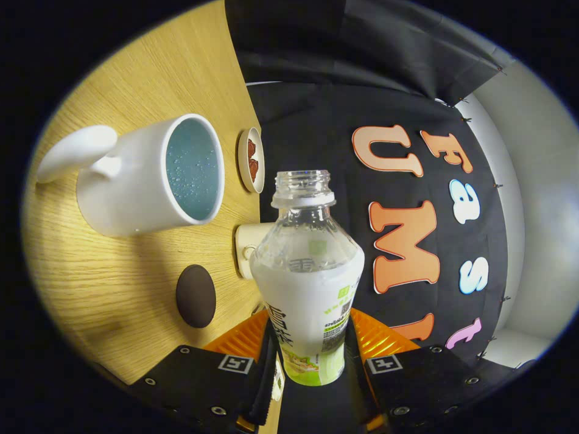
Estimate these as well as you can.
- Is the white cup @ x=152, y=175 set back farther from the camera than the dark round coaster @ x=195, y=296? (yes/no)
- no
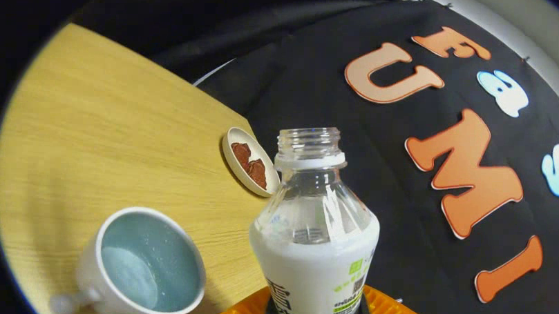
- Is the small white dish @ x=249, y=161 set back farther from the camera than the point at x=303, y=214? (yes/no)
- yes
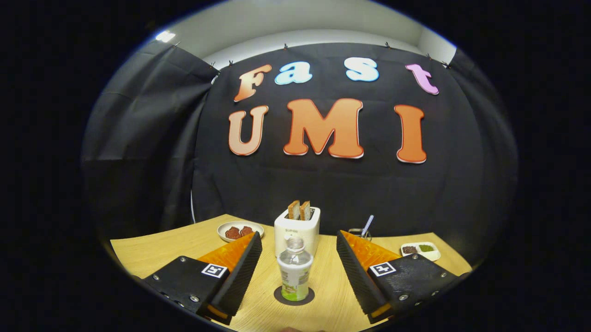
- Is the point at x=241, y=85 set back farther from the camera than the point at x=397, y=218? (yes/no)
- yes
